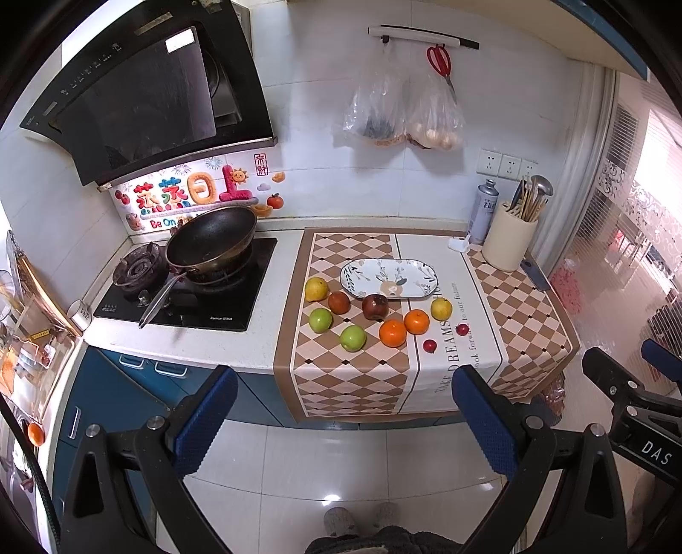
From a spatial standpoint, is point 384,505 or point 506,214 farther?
point 384,505

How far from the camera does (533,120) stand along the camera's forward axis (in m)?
0.566

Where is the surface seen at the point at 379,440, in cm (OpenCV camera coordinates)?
(17.2, 71.6, 109.6)

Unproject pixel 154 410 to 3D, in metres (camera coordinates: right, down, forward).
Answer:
(-0.934, 0.593, 0.942)

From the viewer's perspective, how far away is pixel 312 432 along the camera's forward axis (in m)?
1.124

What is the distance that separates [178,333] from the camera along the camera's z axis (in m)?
0.620

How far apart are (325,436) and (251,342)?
775mm

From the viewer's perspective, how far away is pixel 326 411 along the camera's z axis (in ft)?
2.319

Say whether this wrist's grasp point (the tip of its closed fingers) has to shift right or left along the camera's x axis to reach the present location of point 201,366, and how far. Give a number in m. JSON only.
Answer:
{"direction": "left", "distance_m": 0.363}

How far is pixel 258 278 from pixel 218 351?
0.861 feet

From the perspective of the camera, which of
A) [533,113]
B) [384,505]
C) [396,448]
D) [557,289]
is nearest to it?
[533,113]

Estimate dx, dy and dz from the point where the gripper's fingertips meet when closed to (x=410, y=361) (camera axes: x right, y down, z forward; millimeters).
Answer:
(153, 127, 434)

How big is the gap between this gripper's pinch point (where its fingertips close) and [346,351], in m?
0.470

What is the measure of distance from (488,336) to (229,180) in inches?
37.45

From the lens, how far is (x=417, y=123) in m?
0.602

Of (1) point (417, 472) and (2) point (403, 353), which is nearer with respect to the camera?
(2) point (403, 353)

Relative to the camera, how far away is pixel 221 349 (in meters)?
0.591

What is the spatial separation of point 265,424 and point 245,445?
176 millimetres

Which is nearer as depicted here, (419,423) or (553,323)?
(553,323)

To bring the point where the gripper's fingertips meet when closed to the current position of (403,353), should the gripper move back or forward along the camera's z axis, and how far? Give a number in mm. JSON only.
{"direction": "forward", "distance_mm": 449}

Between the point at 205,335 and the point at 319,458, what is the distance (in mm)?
827

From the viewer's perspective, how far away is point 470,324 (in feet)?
2.059

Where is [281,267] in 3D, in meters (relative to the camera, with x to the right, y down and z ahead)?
(-0.192, -0.070, 0.794)

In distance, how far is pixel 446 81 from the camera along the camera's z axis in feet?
1.655

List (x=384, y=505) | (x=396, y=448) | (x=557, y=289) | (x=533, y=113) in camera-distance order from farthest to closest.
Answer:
(x=396, y=448), (x=384, y=505), (x=557, y=289), (x=533, y=113)

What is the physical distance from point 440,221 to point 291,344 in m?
0.696

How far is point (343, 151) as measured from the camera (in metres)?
0.739
